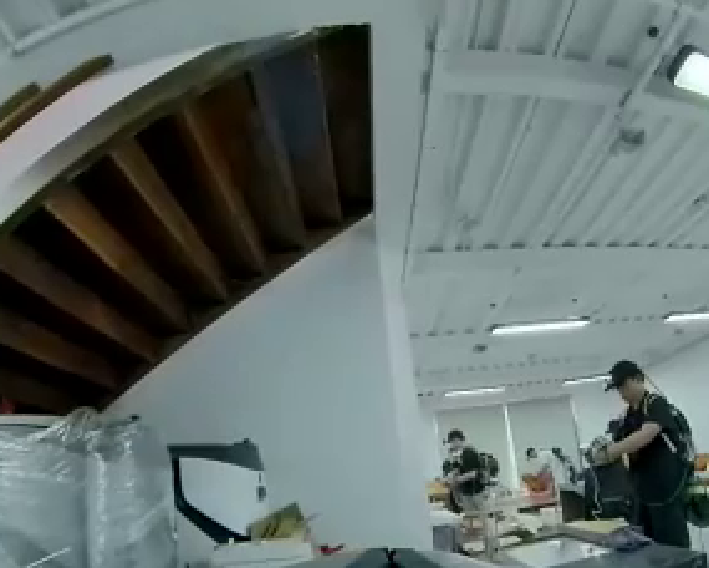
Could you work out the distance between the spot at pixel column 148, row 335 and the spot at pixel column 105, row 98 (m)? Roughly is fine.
About 1.6 m
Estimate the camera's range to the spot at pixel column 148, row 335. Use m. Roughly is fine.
About 2.5 m
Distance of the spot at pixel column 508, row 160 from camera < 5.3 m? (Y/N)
Y
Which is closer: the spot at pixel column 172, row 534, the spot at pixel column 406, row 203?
The spot at pixel column 172, row 534
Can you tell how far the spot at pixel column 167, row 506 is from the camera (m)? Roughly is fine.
About 1.1 m
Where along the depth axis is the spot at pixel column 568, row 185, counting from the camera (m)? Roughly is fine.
About 3.0 m
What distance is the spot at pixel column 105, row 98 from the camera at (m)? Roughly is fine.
About 1.5 m
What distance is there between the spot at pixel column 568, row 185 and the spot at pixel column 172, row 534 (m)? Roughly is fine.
About 3.6 m
